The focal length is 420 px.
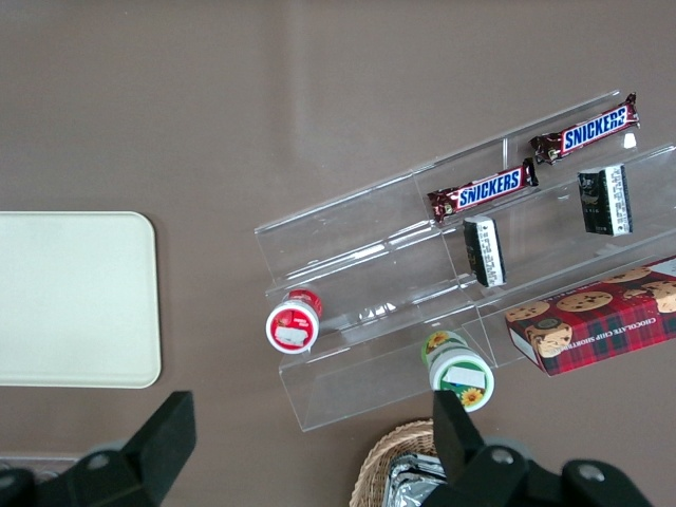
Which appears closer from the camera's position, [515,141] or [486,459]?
[486,459]

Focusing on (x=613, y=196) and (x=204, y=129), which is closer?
(x=613, y=196)

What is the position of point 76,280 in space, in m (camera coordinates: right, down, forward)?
(-0.385, 0.043, 0.608)

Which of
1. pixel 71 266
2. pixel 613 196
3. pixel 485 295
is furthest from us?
pixel 71 266

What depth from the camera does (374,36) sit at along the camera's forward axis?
1.800 feet

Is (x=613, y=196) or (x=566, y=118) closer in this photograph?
(x=613, y=196)

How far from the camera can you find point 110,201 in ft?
1.934

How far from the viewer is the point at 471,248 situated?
1.548ft

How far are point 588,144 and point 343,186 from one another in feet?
0.982

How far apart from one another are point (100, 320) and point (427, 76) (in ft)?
1.867

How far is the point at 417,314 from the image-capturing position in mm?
584

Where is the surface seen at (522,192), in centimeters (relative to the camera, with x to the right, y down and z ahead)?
(22.0, -7.1, 51.9)

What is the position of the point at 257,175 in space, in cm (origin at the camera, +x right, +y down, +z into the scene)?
(-12.0, -10.2, 57.5)

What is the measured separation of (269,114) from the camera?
1.855 feet

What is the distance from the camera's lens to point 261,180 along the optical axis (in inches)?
22.65

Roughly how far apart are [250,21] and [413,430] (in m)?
0.592

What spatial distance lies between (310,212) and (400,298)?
0.570 feet

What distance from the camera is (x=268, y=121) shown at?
1.858 ft

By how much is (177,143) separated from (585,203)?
513mm

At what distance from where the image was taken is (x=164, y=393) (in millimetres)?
620

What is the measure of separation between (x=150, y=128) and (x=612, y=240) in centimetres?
63.6

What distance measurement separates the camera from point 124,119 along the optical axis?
57.7 cm

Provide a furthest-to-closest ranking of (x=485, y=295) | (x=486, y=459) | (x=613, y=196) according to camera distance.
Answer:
1. (x=485, y=295)
2. (x=613, y=196)
3. (x=486, y=459)
